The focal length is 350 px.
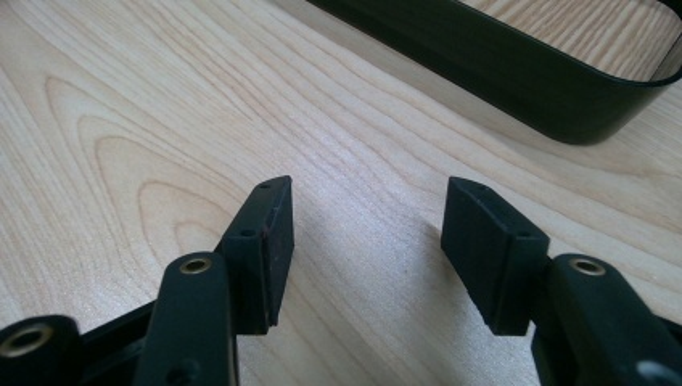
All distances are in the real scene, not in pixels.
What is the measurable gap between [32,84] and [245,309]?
5.82 inches

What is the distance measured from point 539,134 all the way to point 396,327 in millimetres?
90

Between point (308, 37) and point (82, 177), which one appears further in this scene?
point (308, 37)

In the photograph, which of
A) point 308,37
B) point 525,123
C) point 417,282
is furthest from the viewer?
point 308,37

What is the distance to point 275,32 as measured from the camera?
0.160 meters

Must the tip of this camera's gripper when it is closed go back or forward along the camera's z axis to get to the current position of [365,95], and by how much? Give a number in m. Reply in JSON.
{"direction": "forward", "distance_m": 0.027}

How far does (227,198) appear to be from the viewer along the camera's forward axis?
0.117 m

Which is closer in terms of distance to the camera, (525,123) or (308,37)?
(525,123)

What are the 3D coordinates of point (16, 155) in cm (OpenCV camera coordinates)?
(-11.7, -1.4, 12.6)

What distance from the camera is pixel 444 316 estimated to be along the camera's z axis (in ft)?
0.322

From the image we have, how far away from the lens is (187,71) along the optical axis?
0.482 feet

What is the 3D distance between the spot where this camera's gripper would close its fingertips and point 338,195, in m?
0.012

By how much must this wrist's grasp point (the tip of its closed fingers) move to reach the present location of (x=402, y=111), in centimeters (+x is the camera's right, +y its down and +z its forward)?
(1.5, -3.8, 2.3)

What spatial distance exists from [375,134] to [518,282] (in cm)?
7.6

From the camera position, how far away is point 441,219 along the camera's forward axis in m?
0.113

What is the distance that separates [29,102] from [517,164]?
0.189 meters

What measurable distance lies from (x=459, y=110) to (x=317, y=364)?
0.338 ft

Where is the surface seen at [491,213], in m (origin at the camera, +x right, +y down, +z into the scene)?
(0.032, 0.004, 0.074)

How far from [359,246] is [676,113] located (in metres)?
0.136

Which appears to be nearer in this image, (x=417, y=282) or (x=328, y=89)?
(x=417, y=282)

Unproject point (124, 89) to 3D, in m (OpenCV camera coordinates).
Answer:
(-0.088, -0.042, 0.142)

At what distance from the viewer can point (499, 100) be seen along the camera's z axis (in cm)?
13.3

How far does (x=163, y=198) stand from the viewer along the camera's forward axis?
0.117 metres

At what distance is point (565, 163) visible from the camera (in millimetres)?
124

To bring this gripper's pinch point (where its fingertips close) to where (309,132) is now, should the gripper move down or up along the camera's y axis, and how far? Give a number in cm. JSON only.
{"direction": "up", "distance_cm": 2.9}

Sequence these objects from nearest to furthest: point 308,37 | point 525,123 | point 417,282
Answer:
point 417,282, point 525,123, point 308,37

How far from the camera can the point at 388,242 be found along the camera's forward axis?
0.357 ft
